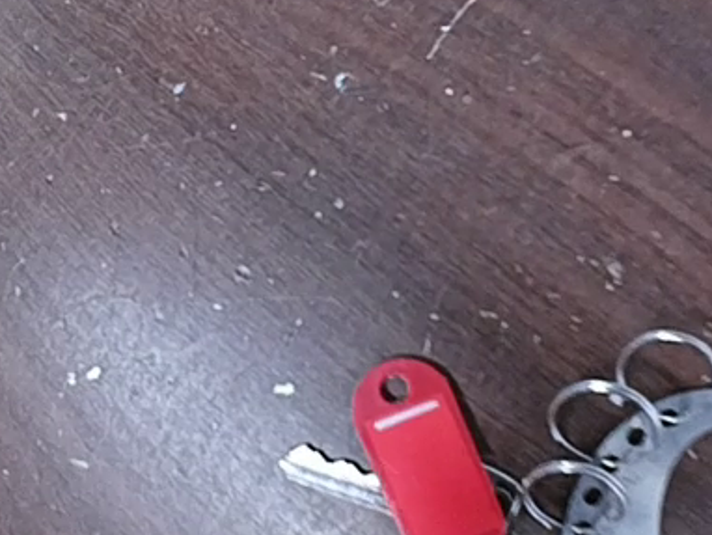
From the viewpoint of this shot, is the desk located at [133, 148] under 14 inches away? Write 1 for yes and 0 for no.
Answer: 1
what is distance of pixel [77, 150] to the camera
Tell me briefly.
Answer: The camera sees pixel [77, 150] at a depth of 5.9 inches.
Can you tell how far the glossy red tag located at [427, 461] is from the camera? Use a full sentence.
Answer: The glossy red tag located at [427, 461] appears at a camera distance of 5.1 inches.
How far off is pixel [12, 60] from whoever took this picture? Use a full sentence.
Answer: The estimated depth of pixel [12, 60] from the camera is 6.2 inches.
Looking at this photo, what's the depth of pixel [226, 43]? Tell me briefly.
Answer: The z-distance from the camera to pixel [226, 43] is 5.6 inches.
Can you tell how far pixel [150, 118] is from the camera? Tell me briefly.
Answer: The depth at pixel [150, 118] is 5.8 inches.
Say the depth of pixel [222, 258]. Tell me briefly.
Answer: In camera coordinates, pixel [222, 258] has a depth of 5.6 inches.
Give me the range from the camera to pixel [103, 450]. Tell me briefly.
Answer: The camera is separated from pixel [103, 450] by 5.7 inches.
